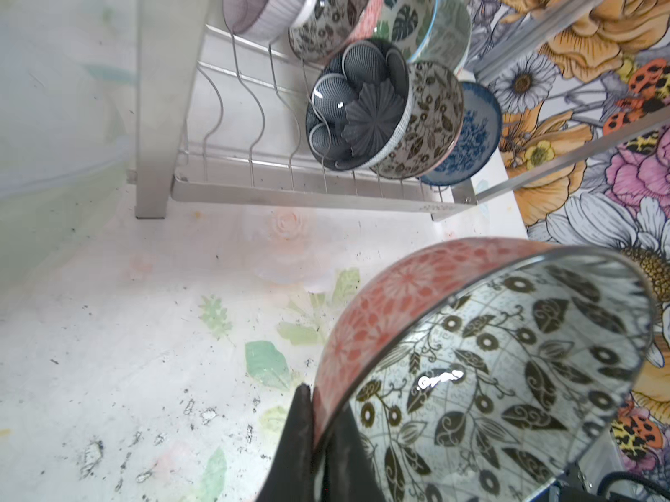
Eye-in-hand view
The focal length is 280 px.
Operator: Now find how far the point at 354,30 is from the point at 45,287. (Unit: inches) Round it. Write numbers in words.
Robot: Thirteen inches
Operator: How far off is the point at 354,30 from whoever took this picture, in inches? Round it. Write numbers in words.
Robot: Eleven inches
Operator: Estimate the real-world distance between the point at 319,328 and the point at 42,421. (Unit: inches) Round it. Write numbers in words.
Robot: Eight inches
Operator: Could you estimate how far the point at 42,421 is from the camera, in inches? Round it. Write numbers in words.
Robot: Six inches
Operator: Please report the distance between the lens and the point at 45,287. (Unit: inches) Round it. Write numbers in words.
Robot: Seven inches
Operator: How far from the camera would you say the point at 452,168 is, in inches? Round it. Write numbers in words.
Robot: Fifteen inches
